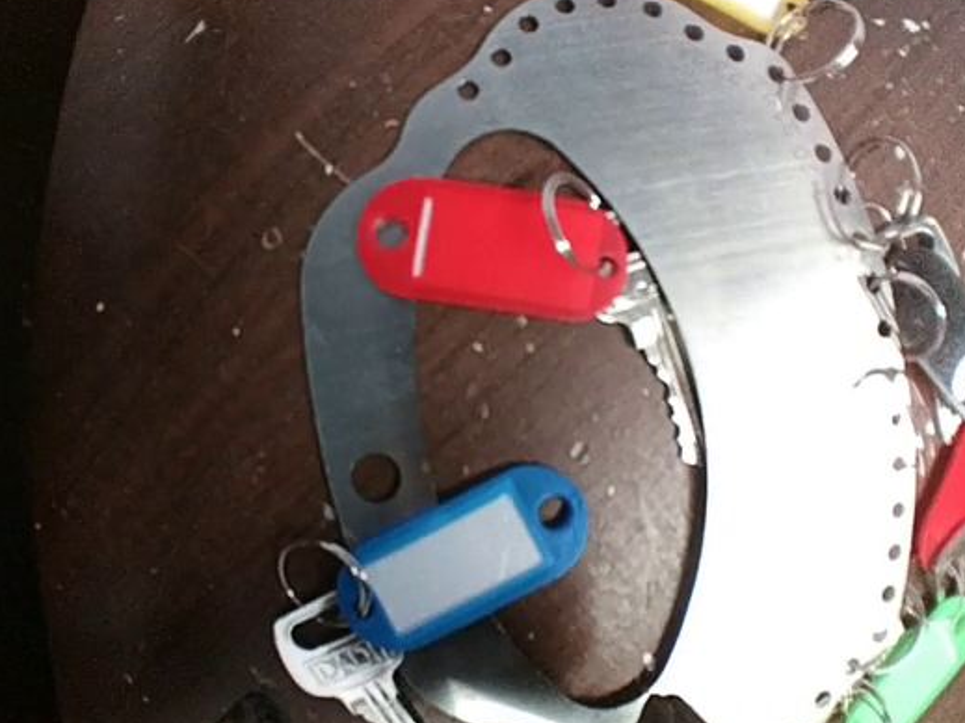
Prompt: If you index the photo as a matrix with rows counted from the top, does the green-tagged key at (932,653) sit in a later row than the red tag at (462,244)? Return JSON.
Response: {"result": "yes"}

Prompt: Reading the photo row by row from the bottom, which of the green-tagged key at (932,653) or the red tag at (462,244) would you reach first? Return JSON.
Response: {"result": "the green-tagged key"}

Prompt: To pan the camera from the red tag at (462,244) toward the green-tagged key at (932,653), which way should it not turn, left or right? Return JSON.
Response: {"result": "left"}

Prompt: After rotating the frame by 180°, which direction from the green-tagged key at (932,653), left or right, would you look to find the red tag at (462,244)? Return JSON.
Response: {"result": "right"}

